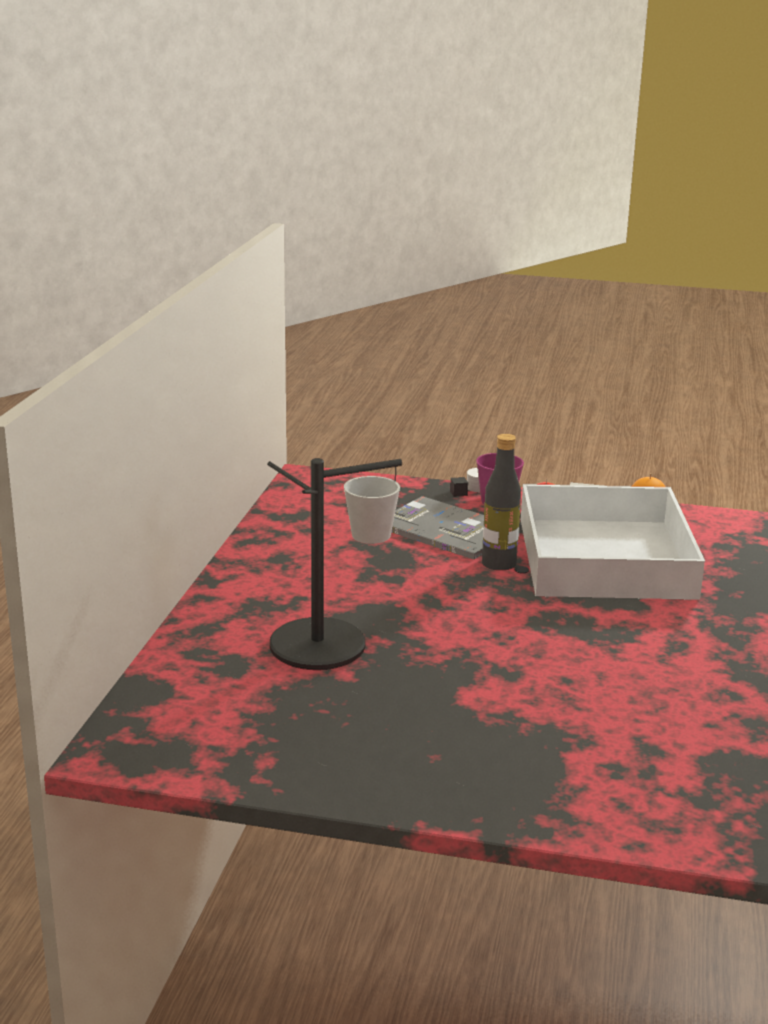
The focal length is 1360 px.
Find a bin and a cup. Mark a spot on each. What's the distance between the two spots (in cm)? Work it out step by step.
Bin: pixel (609, 534), depth ≈ 244.1 cm
Cup: pixel (371, 507), depth ≈ 195.2 cm
Gap across the image ≈ 42.6 cm
Depth gap = 244.1 − 195.2 = 48.9 cm
Total distance = √(gap across the image² + depth gap²) = √(42.6² + 48.9²) = 64.9 cm
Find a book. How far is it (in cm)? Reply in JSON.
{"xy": [441, 526], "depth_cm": 243.7}
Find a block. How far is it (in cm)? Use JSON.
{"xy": [459, 486], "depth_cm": 258.6}
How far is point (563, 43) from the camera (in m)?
6.723
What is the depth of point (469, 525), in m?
2.443
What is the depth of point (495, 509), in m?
2.264
